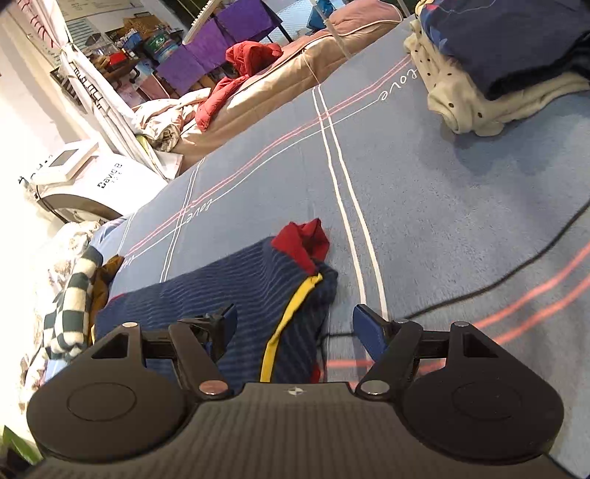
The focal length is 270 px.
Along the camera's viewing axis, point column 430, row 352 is 8 cm out.
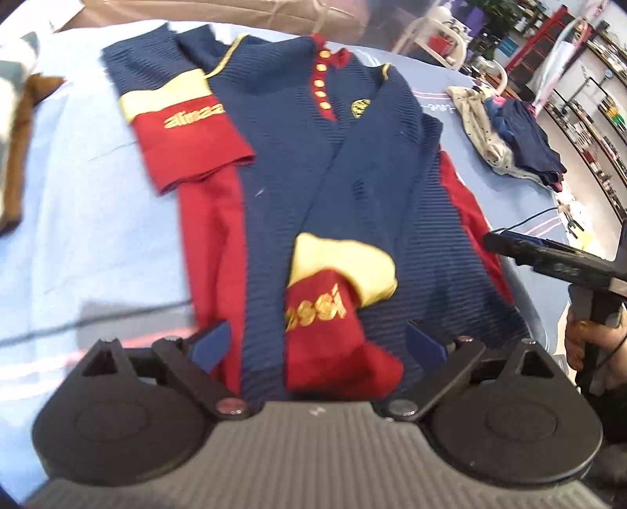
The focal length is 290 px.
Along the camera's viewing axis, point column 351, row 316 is 16 cm out.
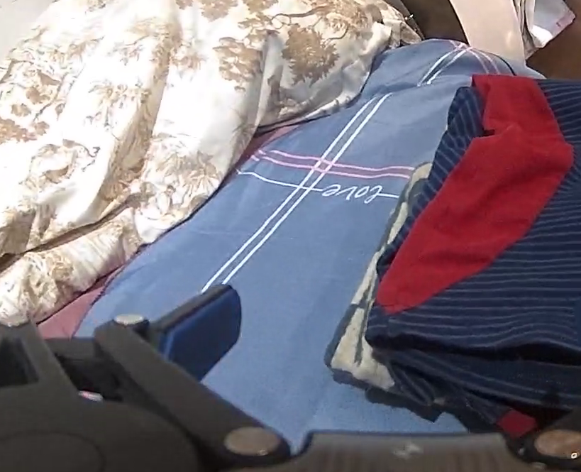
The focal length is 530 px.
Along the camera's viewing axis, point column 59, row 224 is 46 cm out.
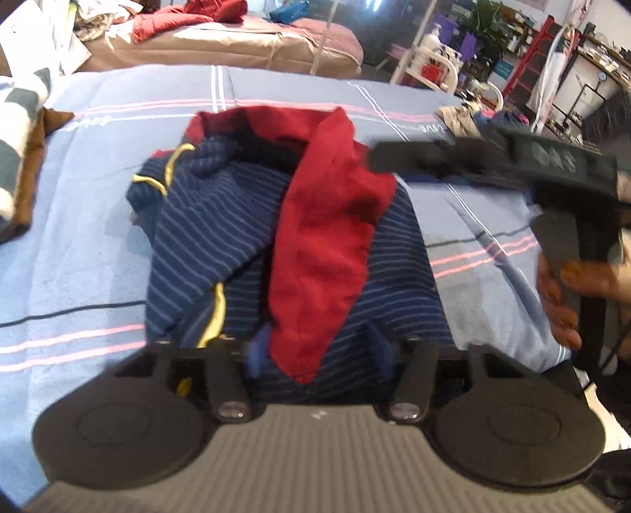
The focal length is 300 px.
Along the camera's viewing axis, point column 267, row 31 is 90 cm out.
